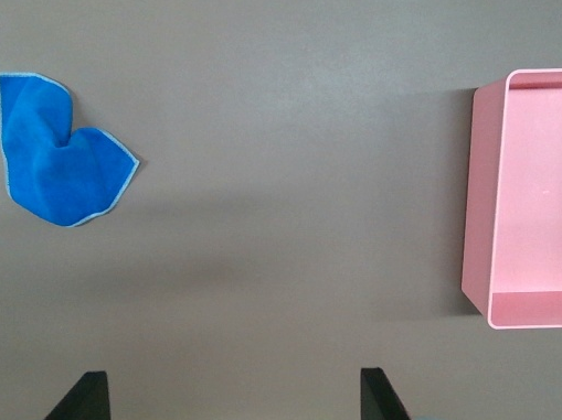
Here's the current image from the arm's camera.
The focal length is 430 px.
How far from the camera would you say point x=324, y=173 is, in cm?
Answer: 61.7 cm
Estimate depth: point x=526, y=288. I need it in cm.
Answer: 65.5 cm
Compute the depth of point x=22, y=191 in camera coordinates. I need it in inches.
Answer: 23.6 in
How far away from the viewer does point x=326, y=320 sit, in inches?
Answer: 25.9 in
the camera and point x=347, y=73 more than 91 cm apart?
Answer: no
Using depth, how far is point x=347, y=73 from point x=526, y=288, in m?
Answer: 0.421 m
